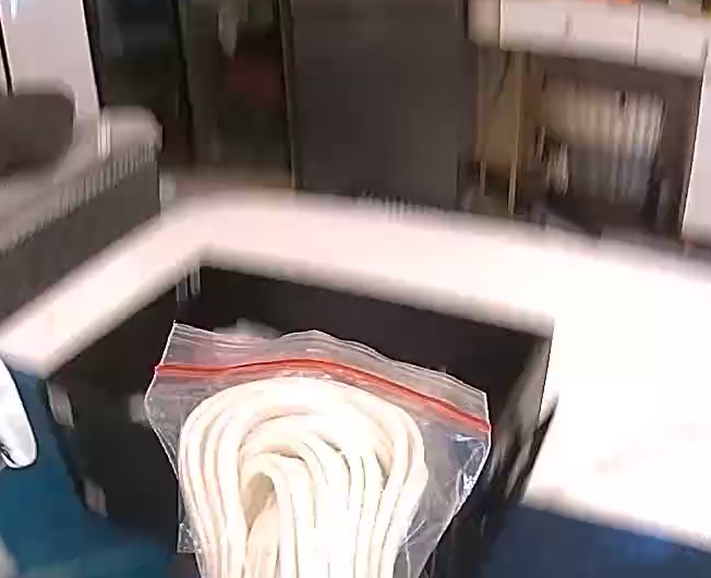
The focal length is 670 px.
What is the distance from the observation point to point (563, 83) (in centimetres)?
192.7

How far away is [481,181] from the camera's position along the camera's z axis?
2.168 metres

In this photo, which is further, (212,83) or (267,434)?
(212,83)

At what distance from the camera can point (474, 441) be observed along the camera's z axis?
0.128 metres

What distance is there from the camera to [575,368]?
0.348 meters

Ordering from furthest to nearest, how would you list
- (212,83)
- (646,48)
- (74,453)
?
(212,83), (646,48), (74,453)

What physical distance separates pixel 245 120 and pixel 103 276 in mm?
1849

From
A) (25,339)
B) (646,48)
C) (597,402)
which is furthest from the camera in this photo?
(646,48)

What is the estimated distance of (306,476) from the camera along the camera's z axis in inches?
4.47

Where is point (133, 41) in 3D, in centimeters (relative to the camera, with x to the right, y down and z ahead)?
(-75.9, -91.0, 219.6)

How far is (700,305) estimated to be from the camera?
0.410 meters

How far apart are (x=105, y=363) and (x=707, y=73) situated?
181.9 centimetres

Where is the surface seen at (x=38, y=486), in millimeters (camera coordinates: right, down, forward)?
(-140, 84, 264)

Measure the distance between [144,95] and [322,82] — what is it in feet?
2.478

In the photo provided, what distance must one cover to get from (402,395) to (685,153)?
194.6cm

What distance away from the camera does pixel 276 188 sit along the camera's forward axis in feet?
7.557

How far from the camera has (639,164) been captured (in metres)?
1.843

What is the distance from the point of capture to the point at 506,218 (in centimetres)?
202.3

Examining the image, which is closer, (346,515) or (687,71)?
(346,515)

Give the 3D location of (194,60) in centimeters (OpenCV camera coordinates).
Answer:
(-52.6, -79.8, 216.2)

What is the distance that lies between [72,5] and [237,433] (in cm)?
253.2

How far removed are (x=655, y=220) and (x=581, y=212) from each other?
23.4 cm

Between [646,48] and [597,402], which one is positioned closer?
[597,402]
